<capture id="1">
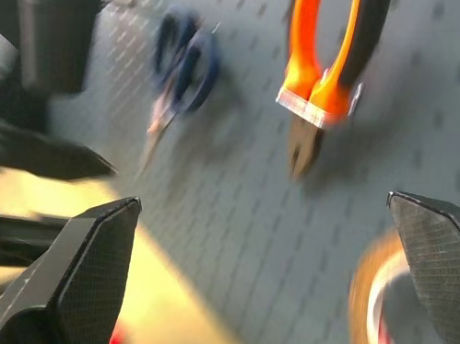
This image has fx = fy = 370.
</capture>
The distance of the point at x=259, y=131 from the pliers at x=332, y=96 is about 3.9 inches.
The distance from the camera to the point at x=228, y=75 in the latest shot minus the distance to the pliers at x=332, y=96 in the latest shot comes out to 4.3 inches.
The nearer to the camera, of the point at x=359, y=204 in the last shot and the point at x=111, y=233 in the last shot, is the point at x=111, y=233 in the last shot.
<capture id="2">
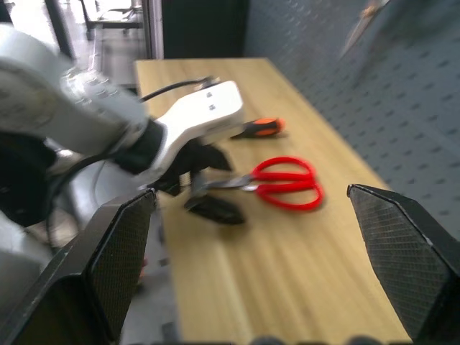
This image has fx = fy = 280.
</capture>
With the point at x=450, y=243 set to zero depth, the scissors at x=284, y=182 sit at 11.4 inches.
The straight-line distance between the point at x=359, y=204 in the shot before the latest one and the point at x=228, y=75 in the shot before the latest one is 5.8 inches.
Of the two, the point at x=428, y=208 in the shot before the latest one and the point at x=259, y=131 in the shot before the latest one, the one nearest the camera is the point at x=428, y=208 in the shot before the latest one.
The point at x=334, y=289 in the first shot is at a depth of 10.0 inches.
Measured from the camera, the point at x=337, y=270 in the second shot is 10.8 inches away.
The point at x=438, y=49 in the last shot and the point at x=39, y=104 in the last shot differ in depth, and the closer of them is the point at x=39, y=104 in the last shot.
